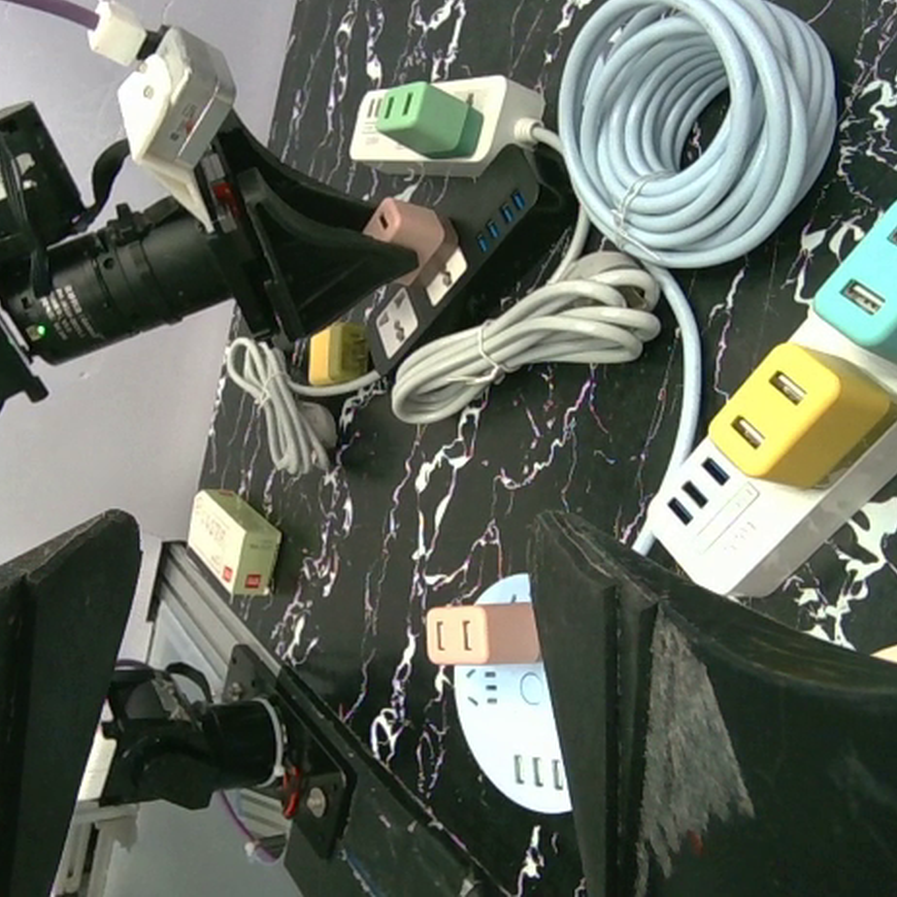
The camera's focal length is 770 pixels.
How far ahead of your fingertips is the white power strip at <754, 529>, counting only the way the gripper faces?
~0.067 m

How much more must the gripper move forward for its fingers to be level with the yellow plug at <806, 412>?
~0.064 m

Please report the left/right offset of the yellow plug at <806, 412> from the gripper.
0.137 m right

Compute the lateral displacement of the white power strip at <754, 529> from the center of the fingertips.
0.148 m right

